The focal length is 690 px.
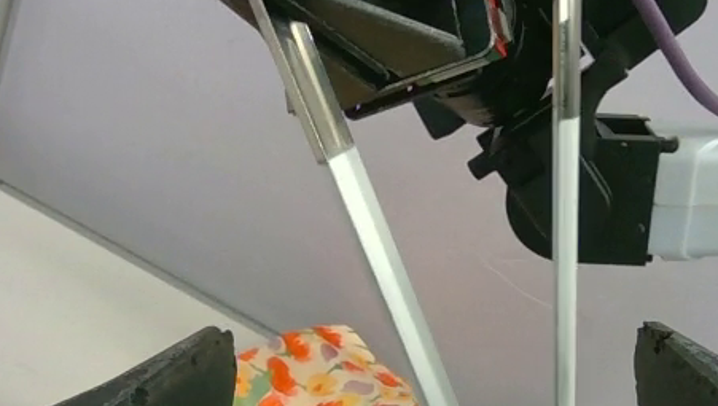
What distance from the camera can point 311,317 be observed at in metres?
0.751

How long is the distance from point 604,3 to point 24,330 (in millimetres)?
476

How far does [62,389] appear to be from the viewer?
0.509 meters

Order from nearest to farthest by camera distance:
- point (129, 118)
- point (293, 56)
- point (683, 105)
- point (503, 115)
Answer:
point (293, 56)
point (503, 115)
point (683, 105)
point (129, 118)

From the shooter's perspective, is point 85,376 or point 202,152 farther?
point 202,152

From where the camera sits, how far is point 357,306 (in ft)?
2.404

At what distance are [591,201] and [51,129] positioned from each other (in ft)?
2.071

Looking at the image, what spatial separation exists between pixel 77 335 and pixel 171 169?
22.7 centimetres

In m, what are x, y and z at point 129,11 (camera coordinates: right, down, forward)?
(-0.216, -0.181, 0.702)

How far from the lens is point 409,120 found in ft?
2.190

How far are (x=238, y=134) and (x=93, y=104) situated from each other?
0.154m

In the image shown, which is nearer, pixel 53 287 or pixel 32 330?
pixel 32 330

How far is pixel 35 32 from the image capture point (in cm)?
73.3

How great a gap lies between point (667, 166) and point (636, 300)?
418 mm

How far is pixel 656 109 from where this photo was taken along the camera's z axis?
1.965ft

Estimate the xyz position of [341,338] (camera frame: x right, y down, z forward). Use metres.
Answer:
(-0.016, 0.134, 0.679)

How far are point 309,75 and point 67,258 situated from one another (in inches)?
21.32

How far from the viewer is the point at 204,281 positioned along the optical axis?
76.7cm

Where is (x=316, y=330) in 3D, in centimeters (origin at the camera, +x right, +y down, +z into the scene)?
(-3.9, 12.1, 65.4)

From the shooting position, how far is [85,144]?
2.477 feet

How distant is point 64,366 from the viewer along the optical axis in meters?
0.527

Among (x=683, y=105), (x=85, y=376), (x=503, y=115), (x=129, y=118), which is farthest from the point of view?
(x=129, y=118)
